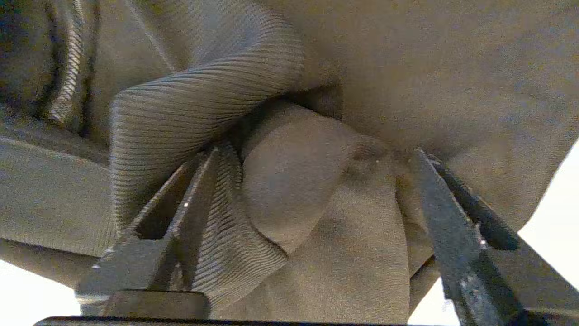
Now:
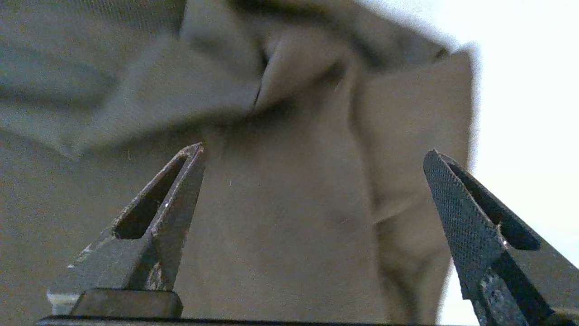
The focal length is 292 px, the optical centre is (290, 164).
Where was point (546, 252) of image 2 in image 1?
on the gripper
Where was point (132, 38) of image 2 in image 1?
out of view
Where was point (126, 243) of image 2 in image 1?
on the gripper
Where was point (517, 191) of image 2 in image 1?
out of view
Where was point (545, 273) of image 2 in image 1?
on the gripper
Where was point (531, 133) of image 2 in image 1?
out of view
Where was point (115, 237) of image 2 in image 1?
on the gripper
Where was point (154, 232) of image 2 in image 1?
on the gripper
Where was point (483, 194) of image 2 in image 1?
on the gripper
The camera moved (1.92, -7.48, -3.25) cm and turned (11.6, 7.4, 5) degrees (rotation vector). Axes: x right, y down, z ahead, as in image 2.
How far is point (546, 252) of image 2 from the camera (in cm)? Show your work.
Match in image 1: it moves with the camera, so can't triangulate
Depth by eye ≈ 6.9 cm
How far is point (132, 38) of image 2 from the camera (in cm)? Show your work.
Match in image 1: out of view, so can't triangulate
Depth by eye ≈ 16.3 cm
